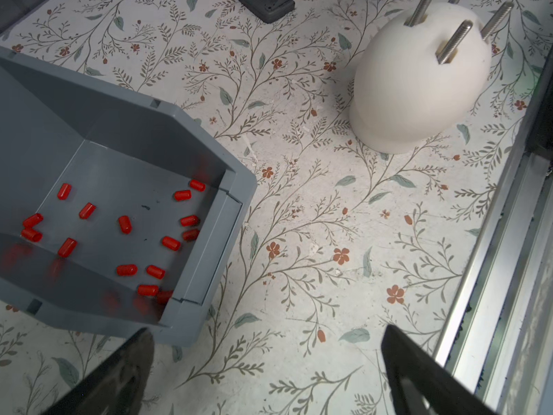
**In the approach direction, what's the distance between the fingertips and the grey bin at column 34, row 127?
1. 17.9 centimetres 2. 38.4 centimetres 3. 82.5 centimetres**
1

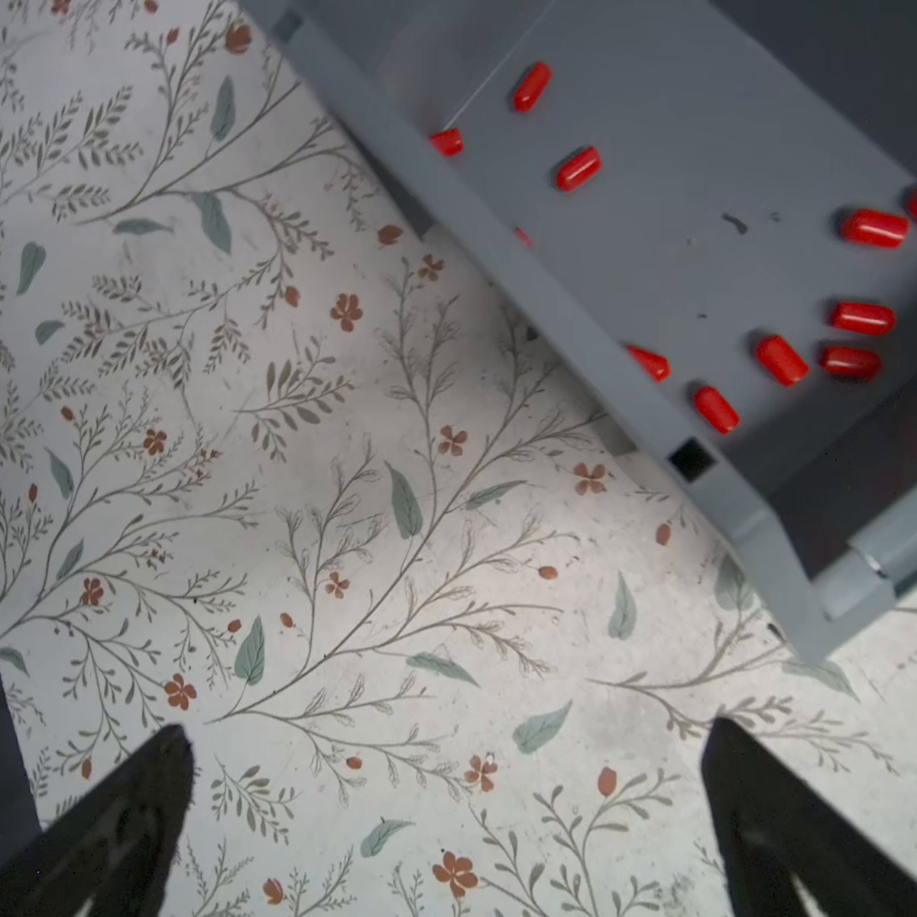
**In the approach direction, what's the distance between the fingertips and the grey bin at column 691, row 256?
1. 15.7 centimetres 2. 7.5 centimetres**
1

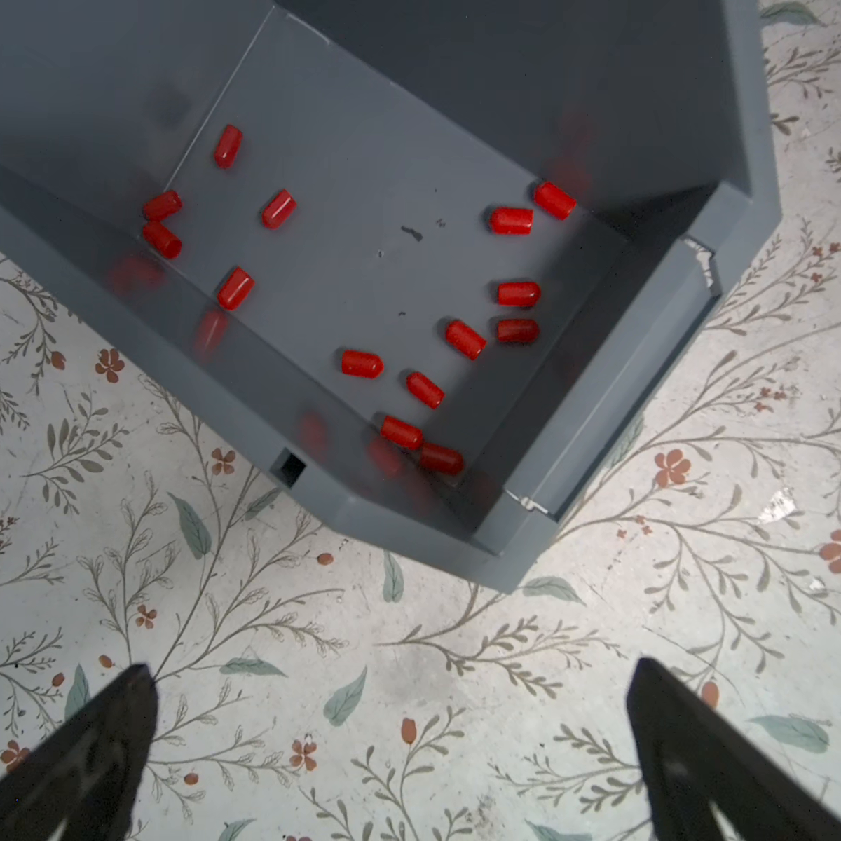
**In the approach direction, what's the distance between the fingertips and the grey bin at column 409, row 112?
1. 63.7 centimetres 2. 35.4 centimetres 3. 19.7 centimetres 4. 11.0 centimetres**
3

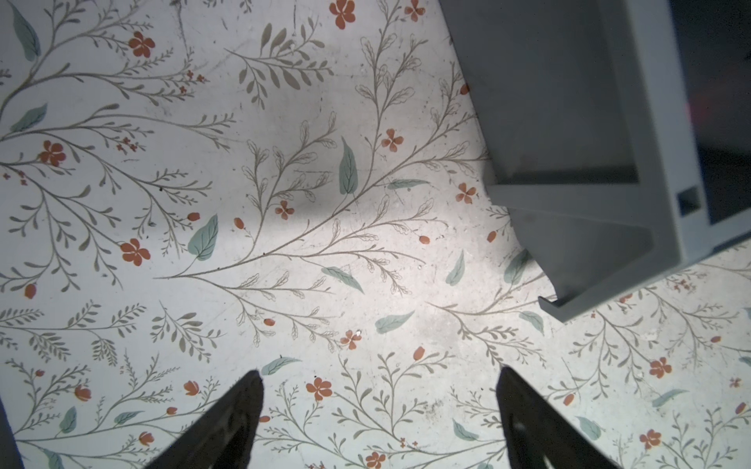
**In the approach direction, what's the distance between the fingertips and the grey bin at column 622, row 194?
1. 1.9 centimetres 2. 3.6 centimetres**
1

